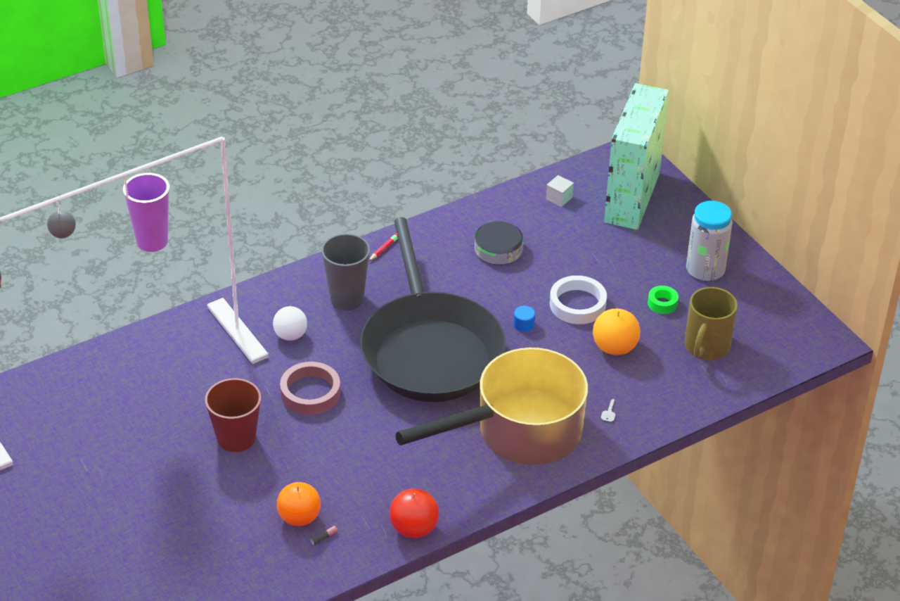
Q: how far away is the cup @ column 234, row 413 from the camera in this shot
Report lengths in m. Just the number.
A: 3.16
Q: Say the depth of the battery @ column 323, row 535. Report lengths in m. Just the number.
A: 3.00
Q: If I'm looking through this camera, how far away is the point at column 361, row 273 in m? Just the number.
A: 3.32
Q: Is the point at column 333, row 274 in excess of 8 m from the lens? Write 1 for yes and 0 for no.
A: 0
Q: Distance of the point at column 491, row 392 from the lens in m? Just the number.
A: 3.20
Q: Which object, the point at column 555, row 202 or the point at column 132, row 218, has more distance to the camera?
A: point at column 555, row 202
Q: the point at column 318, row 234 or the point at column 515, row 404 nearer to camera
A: point at column 515, row 404
